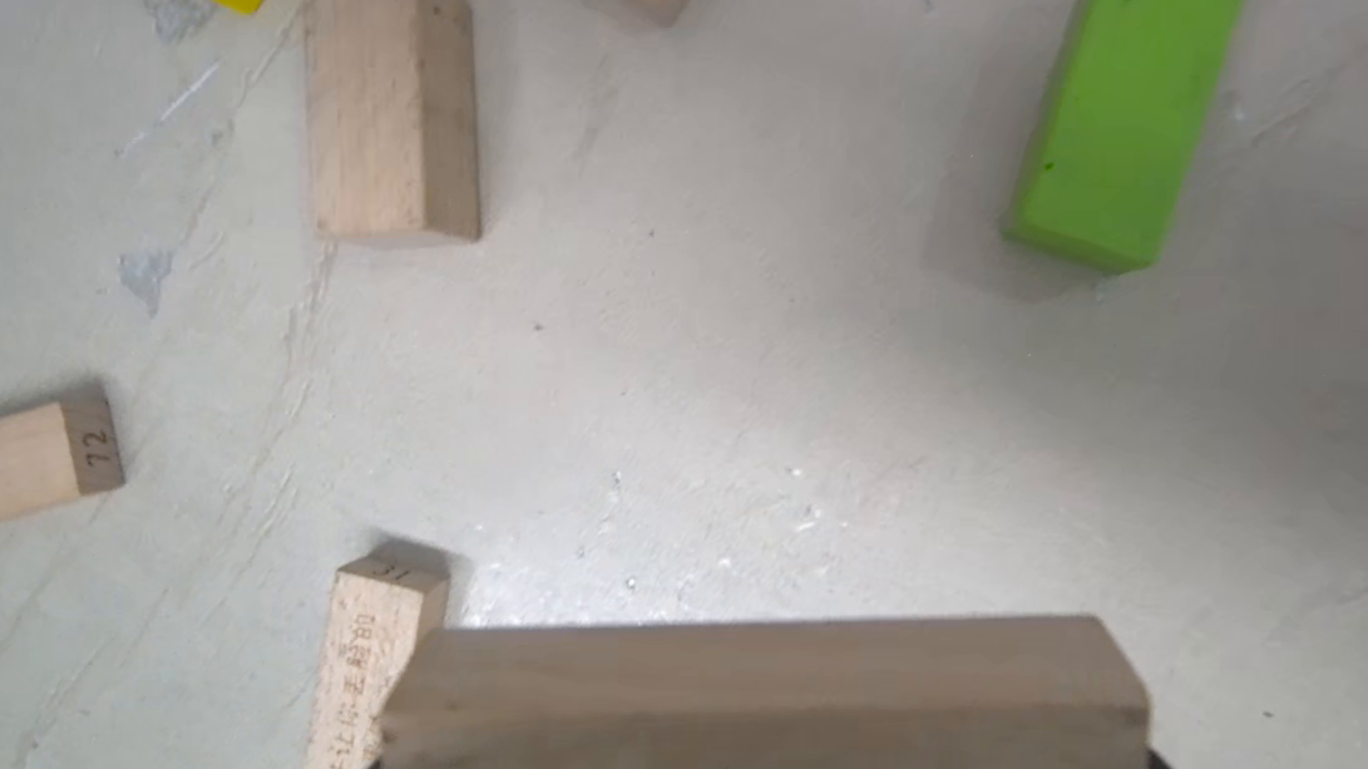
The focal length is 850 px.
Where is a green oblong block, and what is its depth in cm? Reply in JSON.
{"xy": [1159, 6], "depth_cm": 17.9}
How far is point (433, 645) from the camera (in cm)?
9.2
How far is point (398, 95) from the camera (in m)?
0.200
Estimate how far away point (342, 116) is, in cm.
20.1
